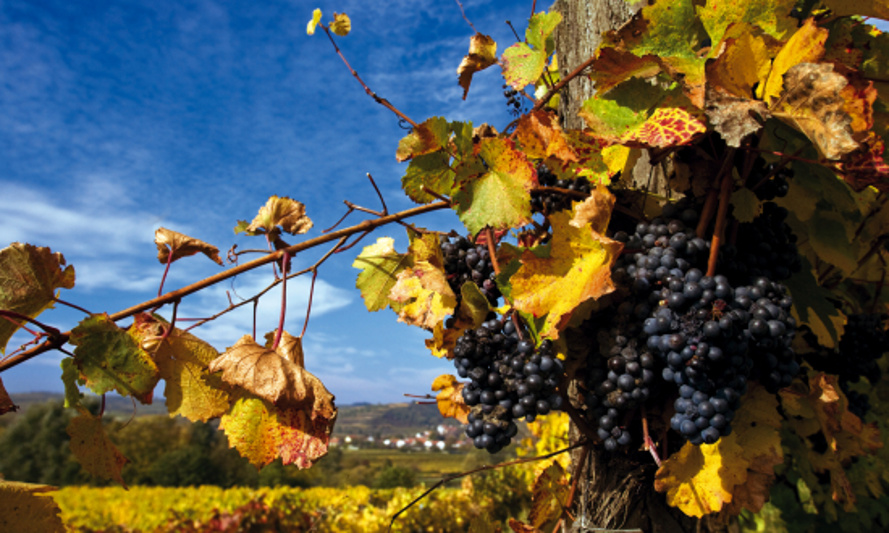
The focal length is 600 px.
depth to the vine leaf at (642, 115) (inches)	21
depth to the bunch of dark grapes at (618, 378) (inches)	20
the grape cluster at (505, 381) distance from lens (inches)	21
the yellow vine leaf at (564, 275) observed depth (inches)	20
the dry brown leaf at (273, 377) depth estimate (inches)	21
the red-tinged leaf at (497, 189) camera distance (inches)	21
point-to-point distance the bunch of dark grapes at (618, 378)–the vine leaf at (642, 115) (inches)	9
